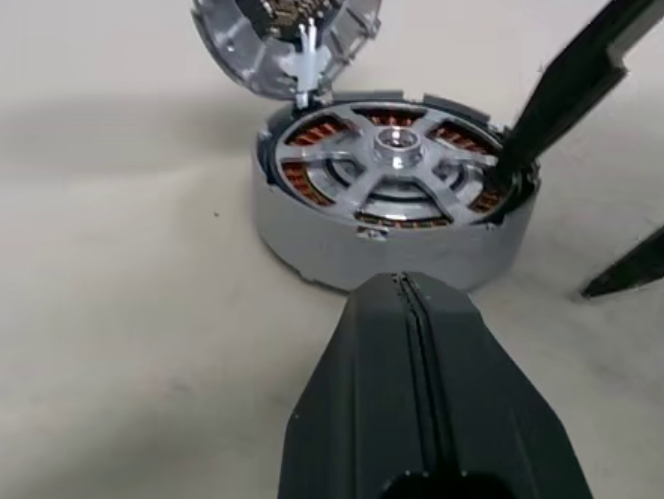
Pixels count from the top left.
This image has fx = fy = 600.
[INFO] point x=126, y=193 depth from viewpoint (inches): 8.4
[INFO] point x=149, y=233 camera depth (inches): 7.7
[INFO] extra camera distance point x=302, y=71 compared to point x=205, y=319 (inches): 1.7
